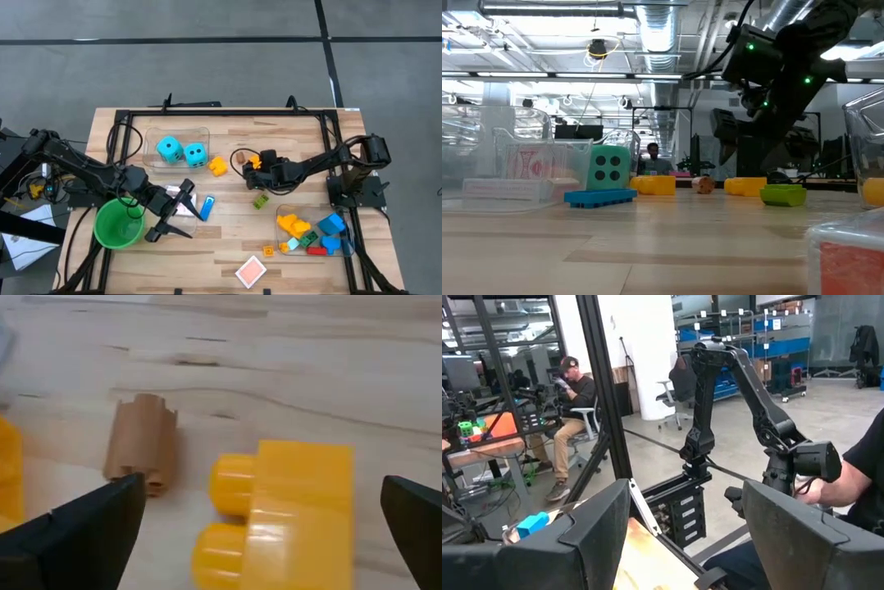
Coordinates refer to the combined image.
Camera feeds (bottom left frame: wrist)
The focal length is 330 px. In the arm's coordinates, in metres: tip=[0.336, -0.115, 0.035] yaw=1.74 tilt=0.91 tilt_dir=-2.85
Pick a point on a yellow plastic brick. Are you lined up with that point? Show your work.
Yellow plastic brick: pixel (285, 516)
Spot straight below the gripper: (268, 505)
Offset right in the image: about 0.005 m
Offset up in the image: about -0.004 m
Image right, in the arm's axes = (cos(yaw), sin(yaw)) = (cos(1.74), sin(1.74)) = (-0.168, 0.986)
Image up, in the arm's axes = (-sin(yaw), cos(yaw)) = (-0.986, -0.168)
Move = offset right * image right + offset up * image up = 0.005 * (-0.168, 0.986) + (-0.004) * (-0.986, -0.168) = (0.003, 0.006) m
New position = tip + move = (0.336, -0.115) + (0.003, 0.006) = (0.339, -0.109) m
Distance to move = sqrt(0.003^2 + 0.006^2) = 0.007 m
Lined up (within 0.02 m)? 0.007 < 0.02, so yes
